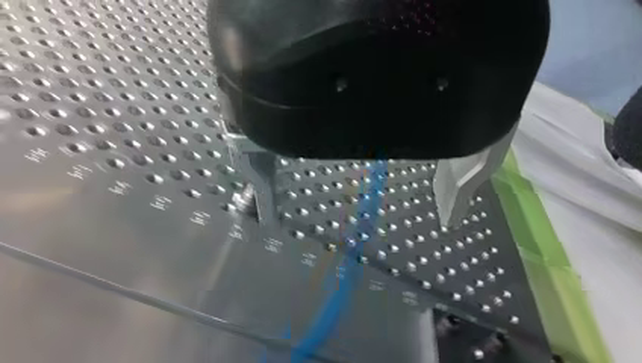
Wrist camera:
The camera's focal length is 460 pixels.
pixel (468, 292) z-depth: 280 millimeters
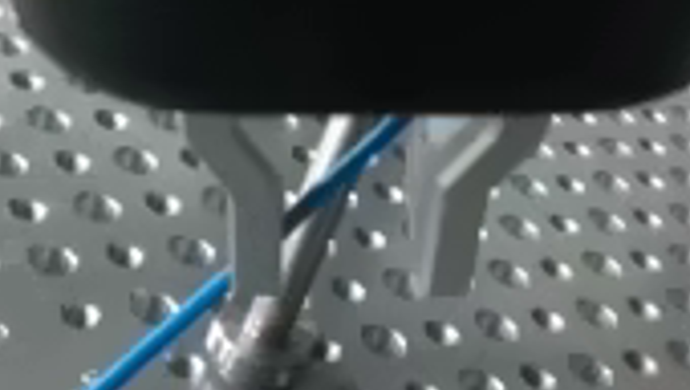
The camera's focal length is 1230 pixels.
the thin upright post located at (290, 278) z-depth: 200 millimeters
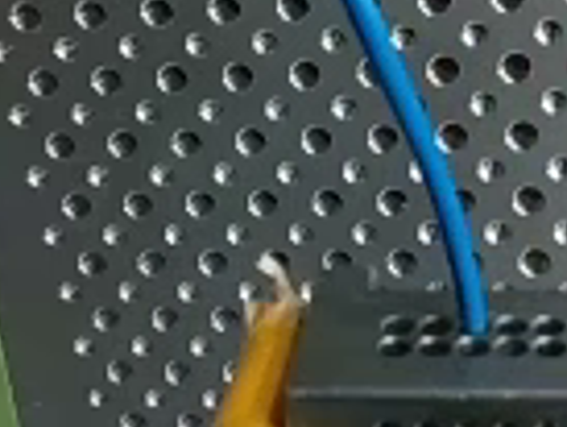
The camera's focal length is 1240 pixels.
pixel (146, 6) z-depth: 358 millimeters
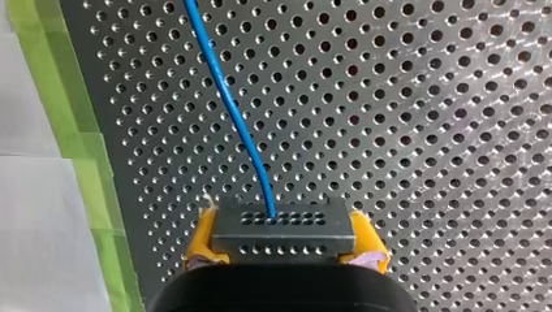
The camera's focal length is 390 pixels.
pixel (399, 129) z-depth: 319 millimeters
